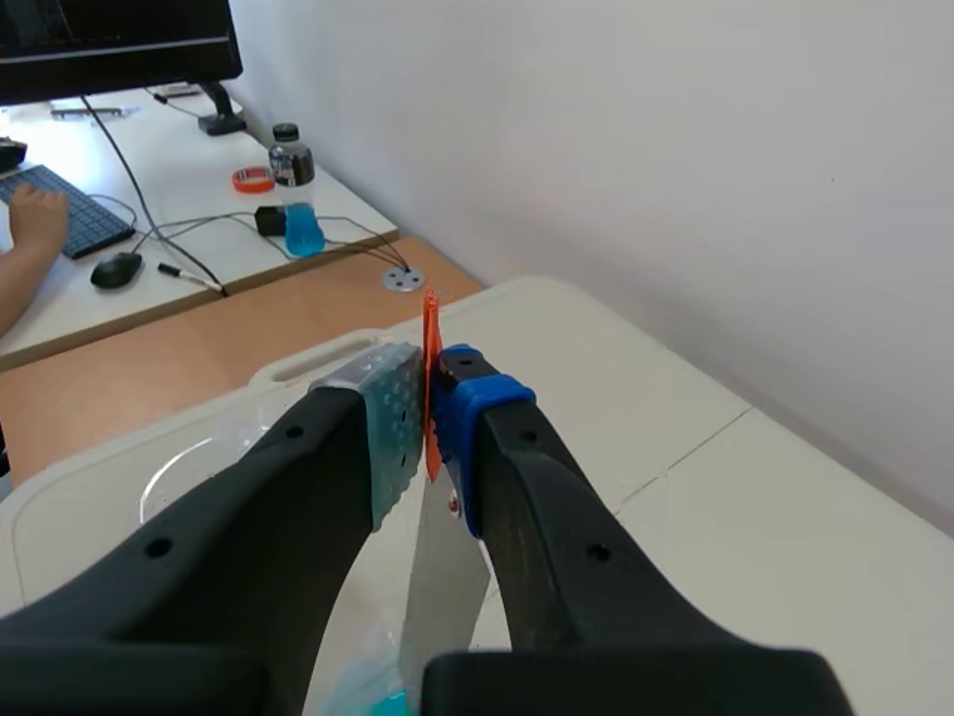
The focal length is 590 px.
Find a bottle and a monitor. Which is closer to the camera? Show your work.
Bottle: at (289, 155), depth ≈ 93.1 cm
Monitor: at (64, 48), depth ≈ 109.6 cm
Compare the depths: 93.1 < 109.6
Closer: bottle
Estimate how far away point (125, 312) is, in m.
0.91
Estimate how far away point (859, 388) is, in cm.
56.7
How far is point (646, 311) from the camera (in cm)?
75.1
